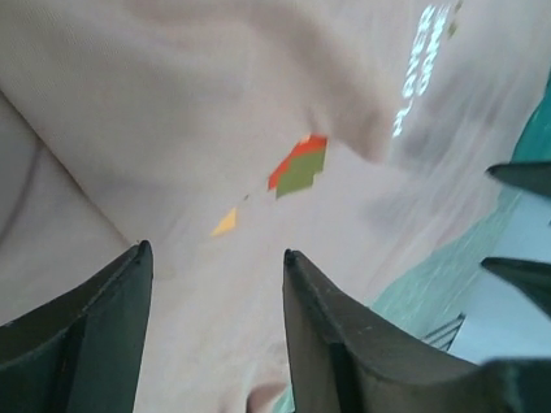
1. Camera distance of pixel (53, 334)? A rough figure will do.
8 centimetres
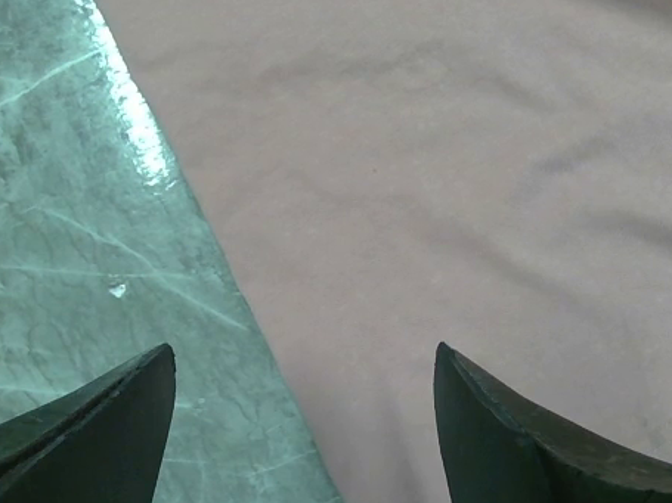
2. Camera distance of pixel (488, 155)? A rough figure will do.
24 centimetres
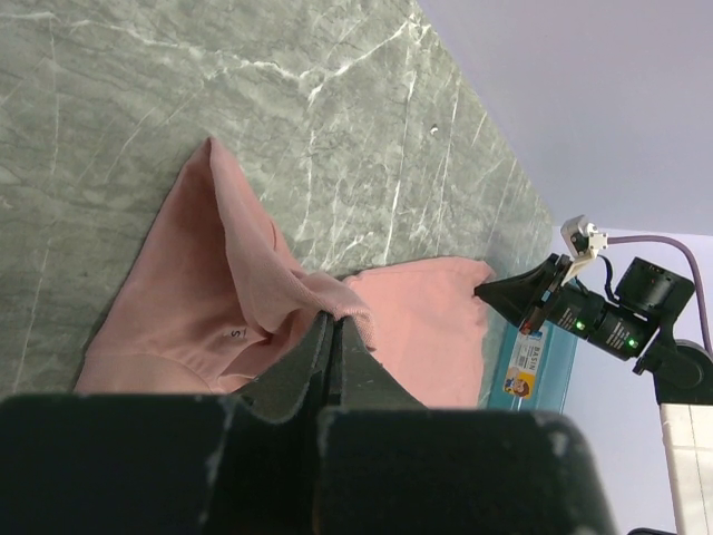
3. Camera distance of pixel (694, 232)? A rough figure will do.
84 centimetres
